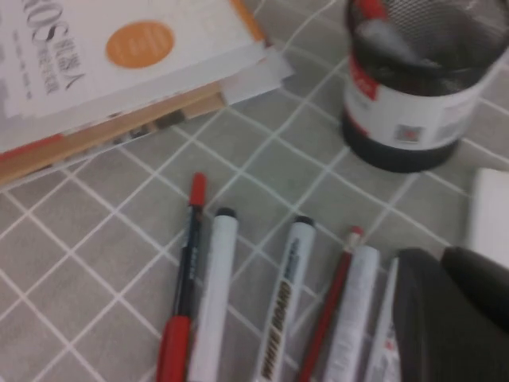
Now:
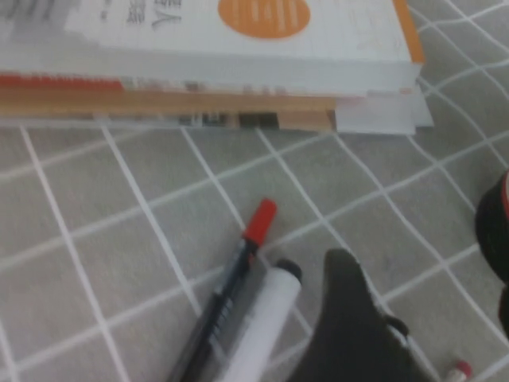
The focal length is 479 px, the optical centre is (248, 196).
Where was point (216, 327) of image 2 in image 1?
[191, 267]
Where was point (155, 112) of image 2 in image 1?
[94, 143]
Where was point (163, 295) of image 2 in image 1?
[150, 263]
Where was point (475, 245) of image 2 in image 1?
[346, 147]
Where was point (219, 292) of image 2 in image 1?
[185, 246]
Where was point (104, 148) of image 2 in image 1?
[69, 182]
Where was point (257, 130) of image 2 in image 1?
[172, 127]
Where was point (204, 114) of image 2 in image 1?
[130, 131]
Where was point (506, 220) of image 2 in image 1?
[353, 124]
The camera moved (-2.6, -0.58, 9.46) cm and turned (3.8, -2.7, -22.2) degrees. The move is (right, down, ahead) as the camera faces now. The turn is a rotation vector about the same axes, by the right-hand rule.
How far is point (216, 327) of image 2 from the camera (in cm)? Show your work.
Same point in image 1: (191, 267)
Lens distortion: small
With the camera's turn undone = (191, 267) rotated by (-3.8, 2.7, 22.2) degrees = (184, 276)
Disparity in y = 276 - 327 = -51 px
Pixels from centre = 276 - 196 = 80 px
Depth = (focal length * move down - pixels from centre * move ahead) / disparity = (479 * (-0.58) - 80 * 9.46) / (-51) = (-277.82 - 756.8) / (-51) = -1034.62 / (-51) = 20.3 cm
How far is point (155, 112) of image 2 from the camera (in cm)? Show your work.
Same point in image 1: (94, 143)
Lens distortion: small
With the camera's turn undone = (94, 143) rotated by (-3.8, 2.7, 22.2) degrees = (144, 126)
Disparity in y = 126 - 112 = 14 px
Pixels from centre = 126 - 196 = -70 px
Depth = (focal length * move down - pixels from centre * move ahead) / disparity = (479 * (-0.58) - (-70) * 9.46) / 14 = (-277.82 - (-662.2)) / 14 = 384.38 / 14 = 27.5 cm
